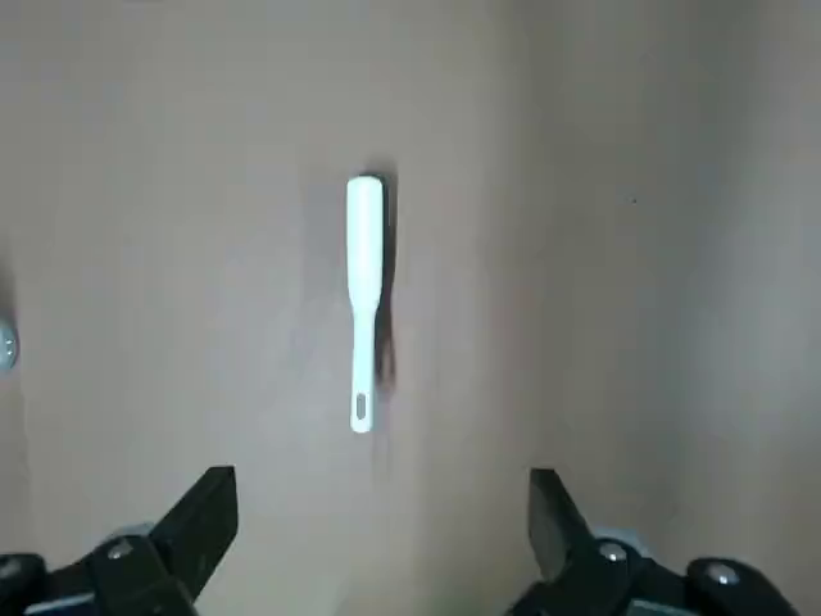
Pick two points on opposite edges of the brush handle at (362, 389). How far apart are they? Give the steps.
True size ≈ 12.7 cm
Endpoints: (361, 433), (365, 316)
Apparent size = √((365 - 361)² + (433 - 316)²) = 117 px
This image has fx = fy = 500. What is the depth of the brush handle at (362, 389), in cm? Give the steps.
Depth = focal length · true size / apparent size = 500 · 12.7 / 117 = 54.3 cm
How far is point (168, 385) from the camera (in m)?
0.62
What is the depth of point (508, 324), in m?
0.60
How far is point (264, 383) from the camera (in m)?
0.62
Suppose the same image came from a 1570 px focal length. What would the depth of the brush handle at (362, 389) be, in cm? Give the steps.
Depth = focal length · true size / apparent size = 1570 · 12.7 / 117 = 170.4 cm
